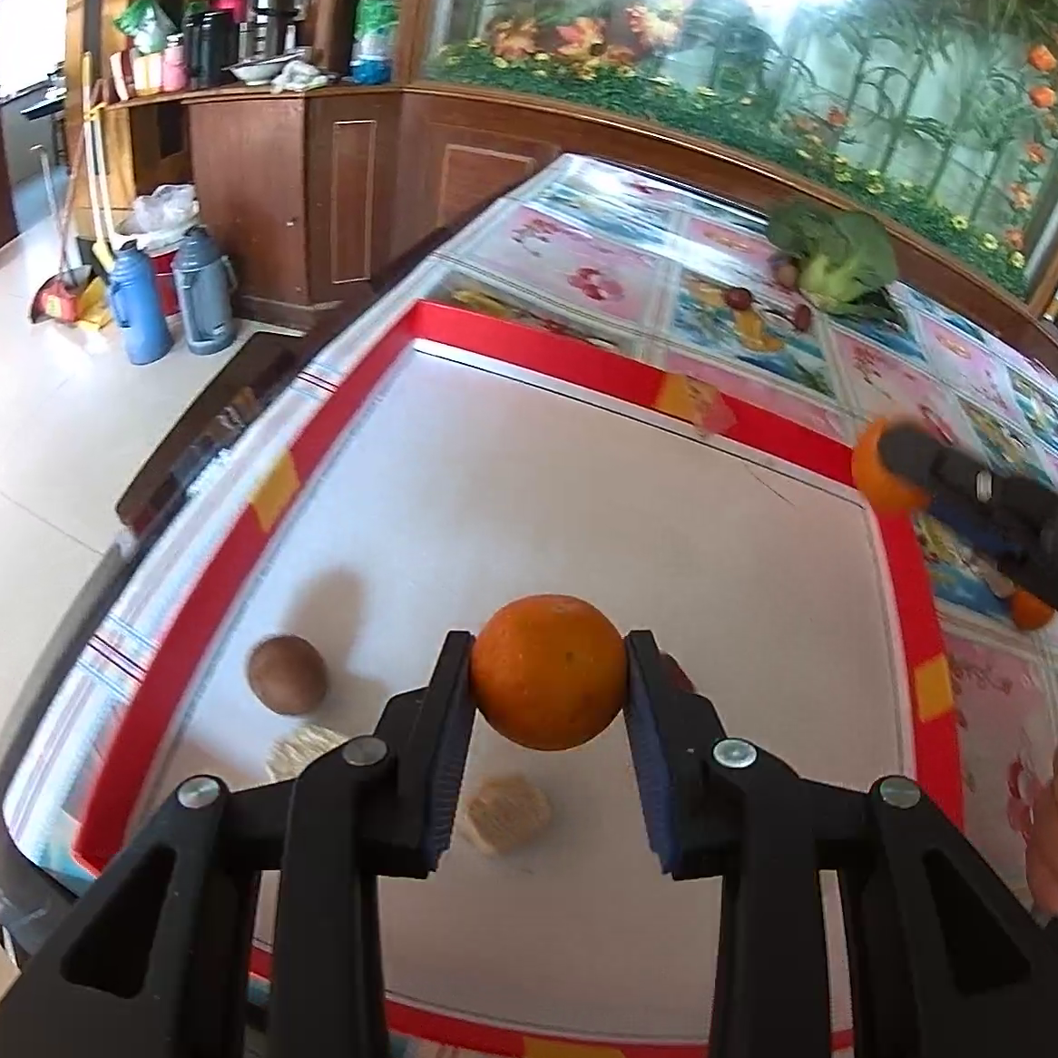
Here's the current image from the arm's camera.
From the image, the width of the orange seen at 549,665 is estimated at 3.0 cm.
Depth-wise, of the brown round fruit seen at 287,673 and the orange seen at 549,665, the nearer is the orange.
